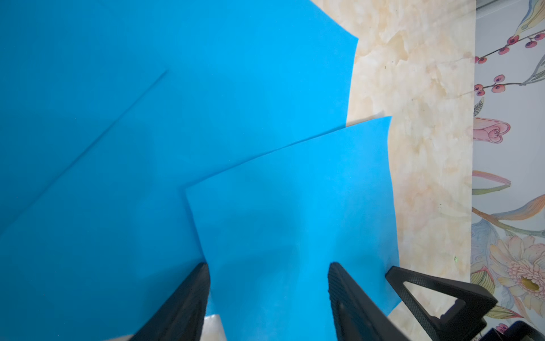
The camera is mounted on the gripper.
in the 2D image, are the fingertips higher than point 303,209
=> Nope
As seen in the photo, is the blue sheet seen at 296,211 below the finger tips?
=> Nope
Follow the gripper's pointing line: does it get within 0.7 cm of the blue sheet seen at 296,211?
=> Nope
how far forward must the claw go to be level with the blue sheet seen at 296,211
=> 4.0 cm
